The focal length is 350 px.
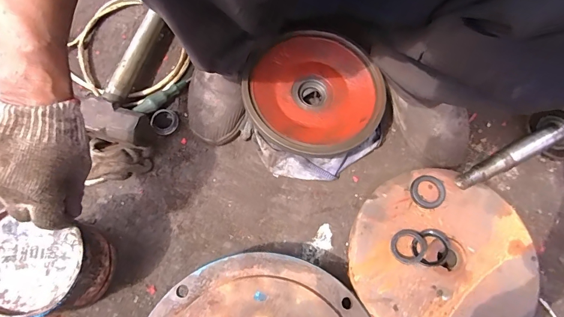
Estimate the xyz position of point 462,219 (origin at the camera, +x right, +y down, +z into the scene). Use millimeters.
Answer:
(240, 81, 466)

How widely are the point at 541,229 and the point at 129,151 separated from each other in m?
0.625

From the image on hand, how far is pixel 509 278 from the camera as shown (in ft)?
1.453

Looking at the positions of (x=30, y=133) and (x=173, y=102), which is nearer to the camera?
(x=30, y=133)

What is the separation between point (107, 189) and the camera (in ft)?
1.709

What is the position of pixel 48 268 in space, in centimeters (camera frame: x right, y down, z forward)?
(-26.0, 12.3, 39.1)

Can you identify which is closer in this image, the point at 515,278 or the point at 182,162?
the point at 515,278

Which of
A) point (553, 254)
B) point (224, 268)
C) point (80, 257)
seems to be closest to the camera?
point (80, 257)

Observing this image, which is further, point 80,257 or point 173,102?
point 173,102

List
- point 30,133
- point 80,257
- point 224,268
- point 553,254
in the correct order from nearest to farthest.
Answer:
point 30,133 → point 80,257 → point 224,268 → point 553,254

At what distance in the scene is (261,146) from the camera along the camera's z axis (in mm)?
529

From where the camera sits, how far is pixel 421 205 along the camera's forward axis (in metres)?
0.467

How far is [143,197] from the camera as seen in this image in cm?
52.0

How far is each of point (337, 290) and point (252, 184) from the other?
0.645ft

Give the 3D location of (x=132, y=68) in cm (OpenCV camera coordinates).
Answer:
(-23.5, -14.2, 55.0)

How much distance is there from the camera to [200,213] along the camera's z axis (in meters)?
0.516

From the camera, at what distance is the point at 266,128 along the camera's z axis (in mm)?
485

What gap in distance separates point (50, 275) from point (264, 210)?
271mm

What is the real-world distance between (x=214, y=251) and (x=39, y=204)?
0.232 meters

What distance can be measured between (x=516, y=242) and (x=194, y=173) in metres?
0.454

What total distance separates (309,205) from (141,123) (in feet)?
0.900

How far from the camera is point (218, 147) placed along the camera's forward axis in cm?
54.8

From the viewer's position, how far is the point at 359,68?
53.9cm
